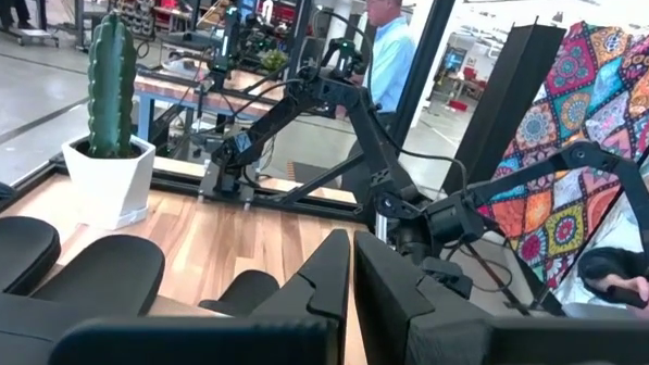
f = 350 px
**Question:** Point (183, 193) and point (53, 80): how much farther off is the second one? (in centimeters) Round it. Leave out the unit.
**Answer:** 288

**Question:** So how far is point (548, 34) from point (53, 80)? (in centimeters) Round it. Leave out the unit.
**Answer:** 463

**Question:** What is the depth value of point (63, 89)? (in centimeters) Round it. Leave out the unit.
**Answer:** 353

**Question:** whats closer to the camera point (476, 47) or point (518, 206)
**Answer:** point (518, 206)

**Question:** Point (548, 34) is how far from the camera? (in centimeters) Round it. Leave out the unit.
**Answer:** 259

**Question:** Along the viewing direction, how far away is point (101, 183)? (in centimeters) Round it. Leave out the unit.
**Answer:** 59

